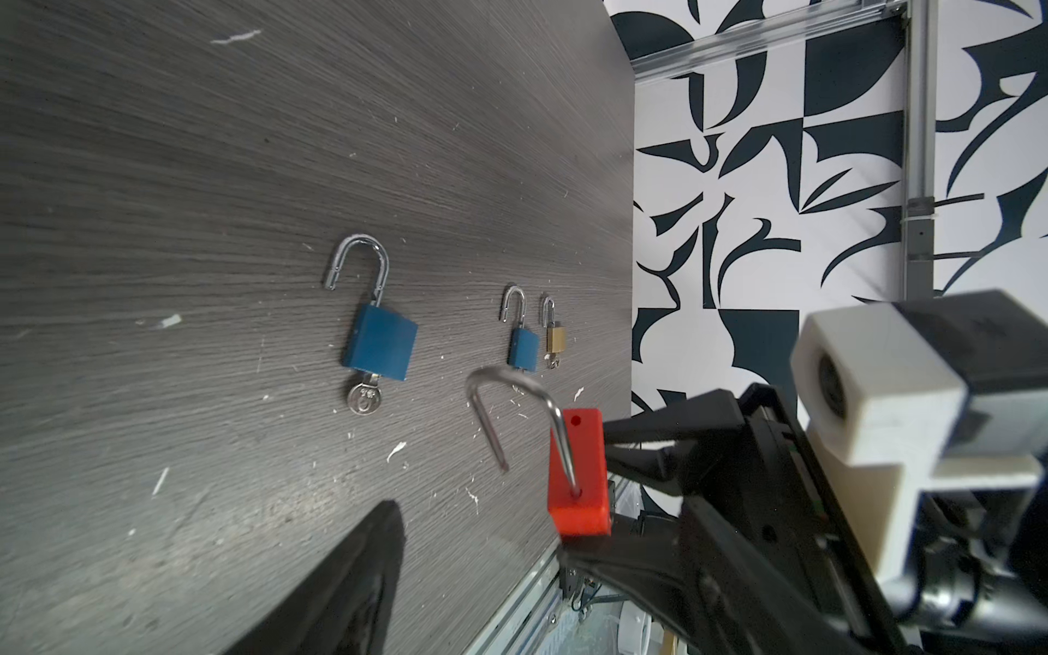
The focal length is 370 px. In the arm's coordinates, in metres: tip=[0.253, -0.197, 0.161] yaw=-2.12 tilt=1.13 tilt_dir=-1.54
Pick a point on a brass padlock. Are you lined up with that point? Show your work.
Brass padlock: at (555, 339)
Spot straight below the gripper: (245, 444)
Gap right in the picture ≈ 0.301 m
Gap up in the picture ≈ 0.040 m
Picture right, in the arm's axes = (cos(yaw), sin(yaw)) = (cos(-2.12), sin(-2.12)) = (-0.522, -0.853)
Picture up, in the arm's axes = (-sin(yaw), cos(yaw)) = (0.853, -0.522)
Move = gap right × picture right + gap up × picture up = 0.301 × (-0.522, -0.853) + 0.040 × (0.853, -0.522) = (-0.123, -0.278) m
Target = tip + move = (0.253, -0.197) + (-0.123, -0.278) = (0.130, -0.475) m
Distance to move = √((-0.123)² + (-0.278)²) = 0.304 m
Lined up (within 0.02 m)? 0.304 ≥ 0.02, so no
